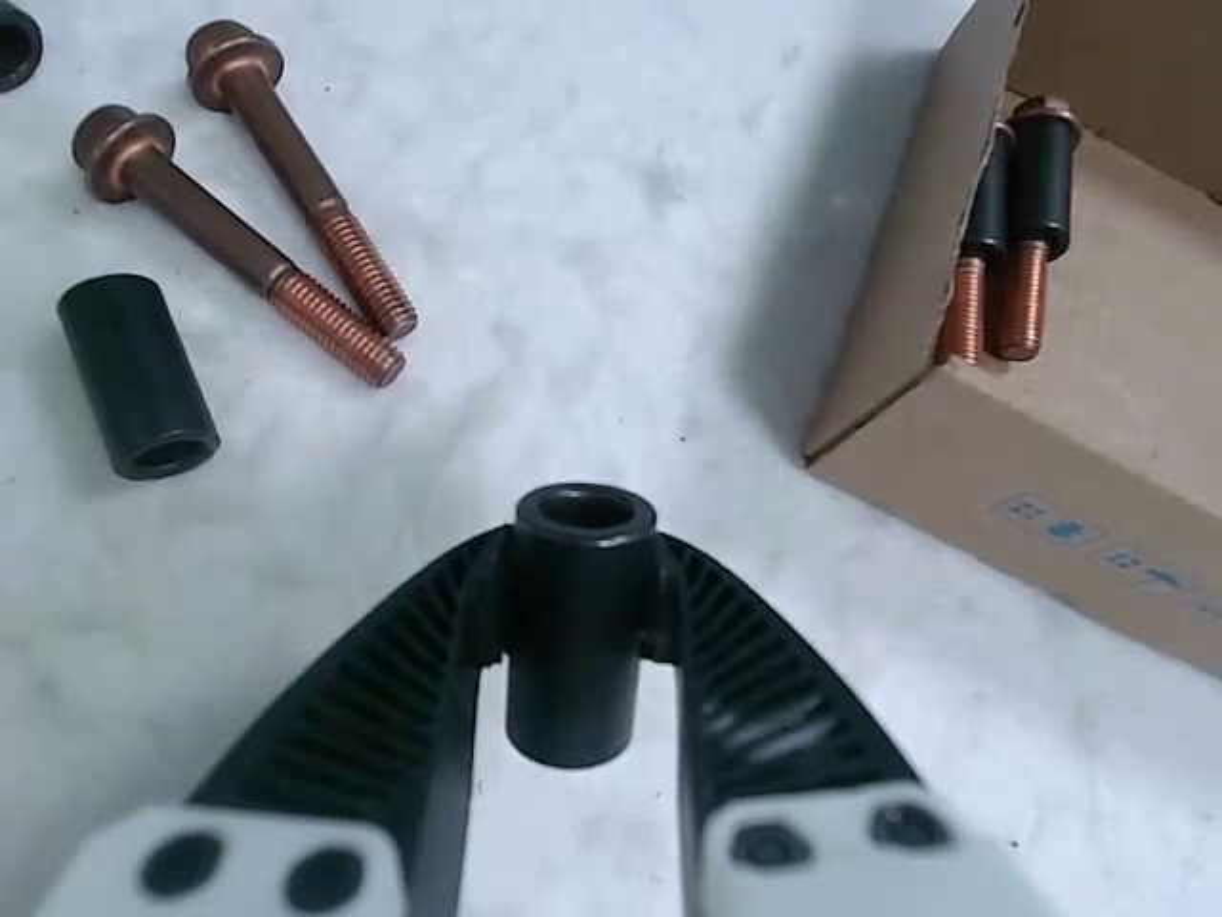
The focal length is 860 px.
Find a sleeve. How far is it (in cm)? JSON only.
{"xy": [577, 633], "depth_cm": 11.4}
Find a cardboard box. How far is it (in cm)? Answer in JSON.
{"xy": [993, 461], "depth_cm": 14.3}
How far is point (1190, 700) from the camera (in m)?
0.168
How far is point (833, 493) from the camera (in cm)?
17.1
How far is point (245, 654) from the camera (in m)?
0.146
